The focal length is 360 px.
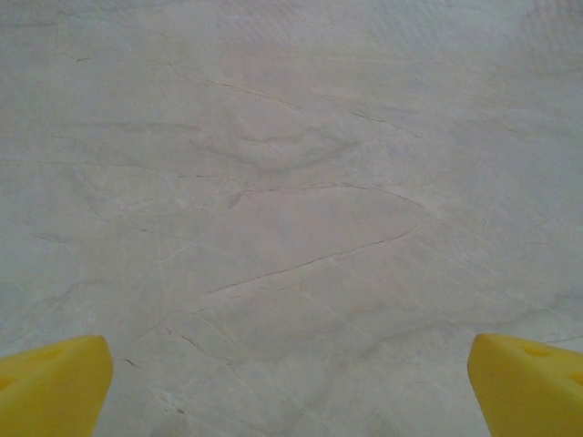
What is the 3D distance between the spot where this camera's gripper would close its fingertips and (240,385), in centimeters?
5.3

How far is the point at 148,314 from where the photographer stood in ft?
0.488

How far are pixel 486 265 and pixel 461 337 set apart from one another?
0.135 feet

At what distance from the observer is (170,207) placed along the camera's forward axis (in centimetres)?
18.3

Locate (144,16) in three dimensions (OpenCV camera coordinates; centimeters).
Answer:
(-12.1, -17.4, 30.3)

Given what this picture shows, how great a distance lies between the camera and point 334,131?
22.3cm

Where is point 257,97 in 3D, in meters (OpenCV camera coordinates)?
(-0.020, -0.082, 0.240)

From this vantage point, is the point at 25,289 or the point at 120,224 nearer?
the point at 25,289

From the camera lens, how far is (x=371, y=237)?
0.176 meters

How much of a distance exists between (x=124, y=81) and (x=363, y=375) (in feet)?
0.780

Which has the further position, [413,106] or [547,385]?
[413,106]

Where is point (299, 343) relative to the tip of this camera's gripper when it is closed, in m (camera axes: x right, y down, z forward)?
(0.004, 0.015, 0.051)

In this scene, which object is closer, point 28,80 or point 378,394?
point 378,394

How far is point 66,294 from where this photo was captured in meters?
0.153

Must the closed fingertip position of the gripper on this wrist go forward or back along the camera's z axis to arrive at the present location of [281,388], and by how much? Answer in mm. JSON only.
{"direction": "forward", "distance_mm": 41}

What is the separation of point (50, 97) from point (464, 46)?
1.033ft

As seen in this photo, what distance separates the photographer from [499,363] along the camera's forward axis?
81 millimetres

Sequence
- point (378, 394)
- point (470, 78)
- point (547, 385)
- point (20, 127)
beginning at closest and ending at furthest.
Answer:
point (547, 385)
point (378, 394)
point (20, 127)
point (470, 78)

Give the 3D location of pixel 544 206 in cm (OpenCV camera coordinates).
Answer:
(14.1, -0.7, 19.3)

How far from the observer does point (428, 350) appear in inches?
5.69

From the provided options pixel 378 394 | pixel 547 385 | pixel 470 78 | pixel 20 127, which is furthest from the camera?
pixel 470 78

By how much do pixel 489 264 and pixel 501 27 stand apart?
0.260 m

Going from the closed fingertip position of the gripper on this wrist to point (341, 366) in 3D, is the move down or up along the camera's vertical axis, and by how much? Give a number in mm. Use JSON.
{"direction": "down", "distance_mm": 22}

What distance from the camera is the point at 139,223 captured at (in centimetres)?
17.6

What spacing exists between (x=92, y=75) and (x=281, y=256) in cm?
19.7

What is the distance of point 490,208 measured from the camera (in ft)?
0.625
